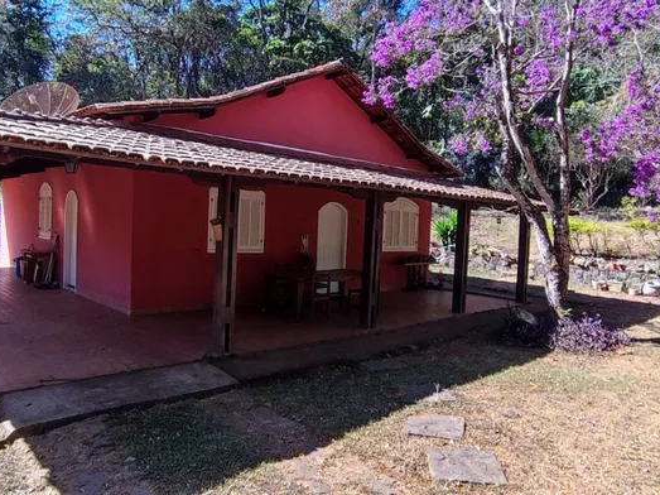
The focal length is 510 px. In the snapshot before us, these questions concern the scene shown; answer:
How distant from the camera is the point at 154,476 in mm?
3507

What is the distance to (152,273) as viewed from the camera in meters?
8.28

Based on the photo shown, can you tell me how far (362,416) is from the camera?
4745 millimetres

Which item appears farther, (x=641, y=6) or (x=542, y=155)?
(x=542, y=155)

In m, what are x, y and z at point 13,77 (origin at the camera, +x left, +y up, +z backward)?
(15.10, 8.09, -24.18)

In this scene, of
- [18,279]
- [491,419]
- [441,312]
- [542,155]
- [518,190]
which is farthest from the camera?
[542,155]

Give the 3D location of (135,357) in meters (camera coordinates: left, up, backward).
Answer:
(2.29, -1.30, -5.97)

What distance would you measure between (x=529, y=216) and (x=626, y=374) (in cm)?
290

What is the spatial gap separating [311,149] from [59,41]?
21.9 meters

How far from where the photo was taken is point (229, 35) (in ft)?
77.5

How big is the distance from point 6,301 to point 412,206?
348 inches

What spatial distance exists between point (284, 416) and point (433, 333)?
162 inches

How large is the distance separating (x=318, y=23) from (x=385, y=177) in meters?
16.5

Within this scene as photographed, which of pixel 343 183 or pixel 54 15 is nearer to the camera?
pixel 343 183

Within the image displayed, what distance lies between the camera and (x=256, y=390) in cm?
532

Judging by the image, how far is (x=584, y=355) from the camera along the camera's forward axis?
7.24 meters

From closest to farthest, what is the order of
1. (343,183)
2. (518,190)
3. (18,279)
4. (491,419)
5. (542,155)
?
1. (491,419)
2. (343,183)
3. (518,190)
4. (18,279)
5. (542,155)

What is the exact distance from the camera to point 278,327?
7.90 metres

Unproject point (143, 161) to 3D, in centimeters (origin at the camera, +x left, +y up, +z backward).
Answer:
(175, 81, -476)

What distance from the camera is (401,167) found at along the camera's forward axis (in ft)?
42.1

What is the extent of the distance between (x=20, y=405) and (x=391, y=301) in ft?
25.0

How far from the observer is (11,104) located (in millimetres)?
8743

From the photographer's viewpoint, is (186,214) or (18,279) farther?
(18,279)
